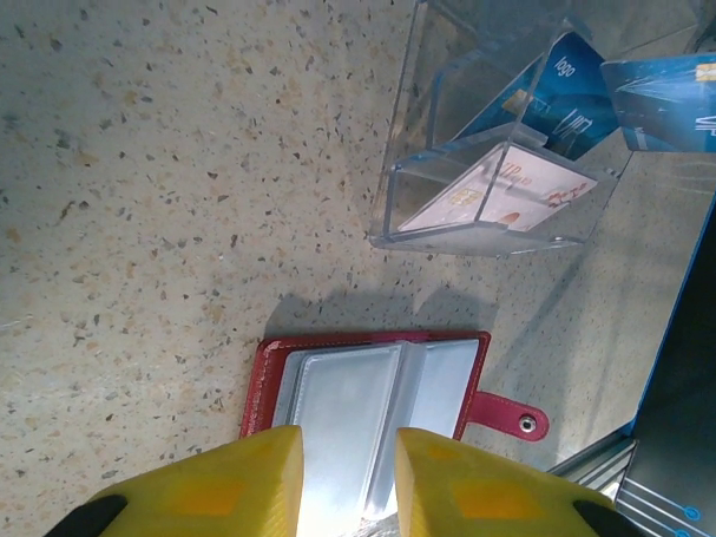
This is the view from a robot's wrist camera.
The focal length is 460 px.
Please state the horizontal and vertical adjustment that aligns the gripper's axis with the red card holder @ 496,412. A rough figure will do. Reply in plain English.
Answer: In the gripper frame, pointing the fingers straight at the red card holder @ 496,412 calls for a shift of 9 centimeters to the right and 13 centimeters down.
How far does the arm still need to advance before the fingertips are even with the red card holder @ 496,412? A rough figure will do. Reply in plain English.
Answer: In the gripper's forward direction, the gap from the tips to the red card holder @ 496,412 measures 15 centimeters.
